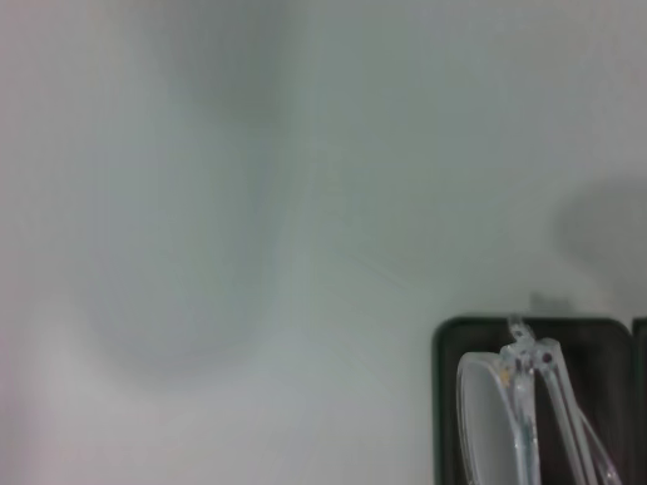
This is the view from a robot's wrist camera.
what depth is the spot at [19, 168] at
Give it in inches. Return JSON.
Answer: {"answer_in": 11.1}
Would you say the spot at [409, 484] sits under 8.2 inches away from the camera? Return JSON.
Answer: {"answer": false}
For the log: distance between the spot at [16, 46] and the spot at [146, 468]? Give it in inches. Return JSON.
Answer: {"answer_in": 6.4}
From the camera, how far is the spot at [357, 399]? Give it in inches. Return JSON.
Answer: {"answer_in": 10.8}
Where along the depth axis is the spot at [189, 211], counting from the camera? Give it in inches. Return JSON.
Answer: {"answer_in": 11.1}
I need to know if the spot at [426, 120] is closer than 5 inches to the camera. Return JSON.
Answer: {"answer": false}
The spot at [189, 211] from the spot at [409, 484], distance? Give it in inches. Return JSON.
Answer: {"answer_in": 5.0}
